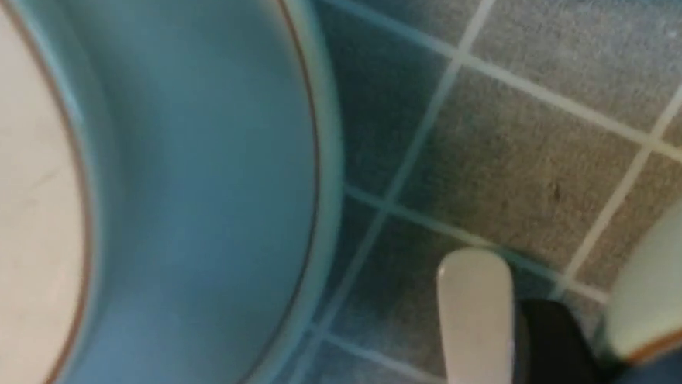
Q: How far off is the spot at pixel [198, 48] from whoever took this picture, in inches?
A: Approx. 5.5 inches
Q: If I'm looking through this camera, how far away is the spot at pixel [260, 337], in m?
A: Approx. 0.161 meters
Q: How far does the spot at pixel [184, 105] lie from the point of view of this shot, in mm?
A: Approx. 145 millimeters
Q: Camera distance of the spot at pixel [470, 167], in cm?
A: Approx. 15.9 centimeters
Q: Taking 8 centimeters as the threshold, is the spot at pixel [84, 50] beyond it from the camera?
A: Yes
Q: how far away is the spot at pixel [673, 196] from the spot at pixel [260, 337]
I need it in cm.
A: Approx. 9.9 centimeters
